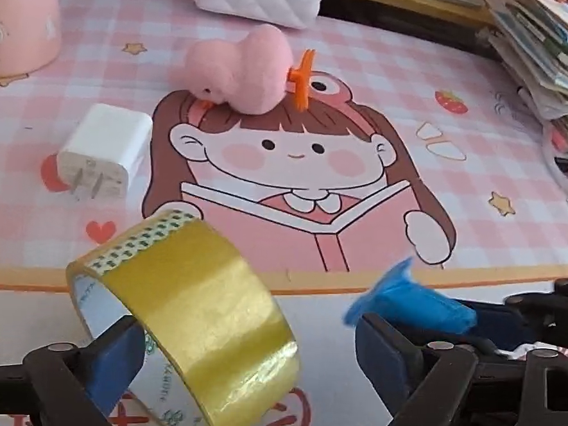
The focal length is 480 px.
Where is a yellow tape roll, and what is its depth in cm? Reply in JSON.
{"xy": [187, 318], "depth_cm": 13.5}
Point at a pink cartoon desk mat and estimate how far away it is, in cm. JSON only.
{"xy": [474, 149], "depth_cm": 39.7}
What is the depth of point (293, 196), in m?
0.304
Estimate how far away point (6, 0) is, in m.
0.281
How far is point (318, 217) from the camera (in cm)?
29.6
